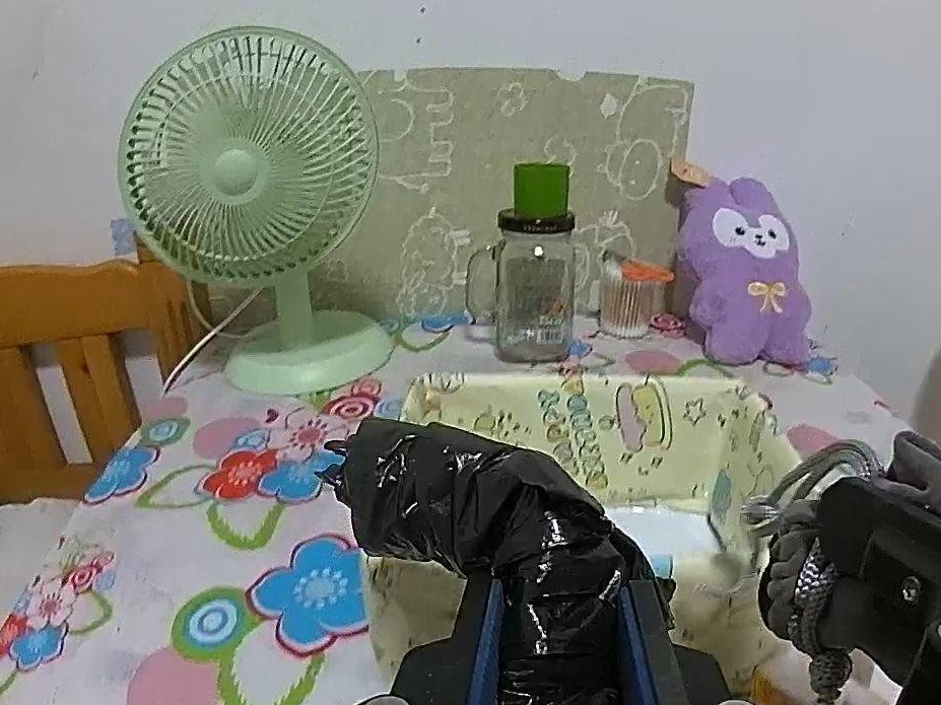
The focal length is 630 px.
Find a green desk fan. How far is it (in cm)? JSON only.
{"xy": [251, 143], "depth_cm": 37.9}
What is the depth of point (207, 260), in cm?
42.9
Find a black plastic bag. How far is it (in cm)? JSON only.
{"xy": [459, 500], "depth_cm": 12.0}
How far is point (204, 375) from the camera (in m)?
0.561
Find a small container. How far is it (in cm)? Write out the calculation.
Position in the image: (634, 289)
Edge pixels: (600, 290), (660, 308)
Span in the image = √((660 − 600)² + (308 − 290)²) = 63 px
Real span ≈ 6.5 cm
Depth = focal length × real span ÷ span in the image = 630 × 6.5 ÷ 63 = 65.0 cm
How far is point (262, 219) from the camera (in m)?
0.416
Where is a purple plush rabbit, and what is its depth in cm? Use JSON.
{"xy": [752, 307], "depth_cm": 59.6}
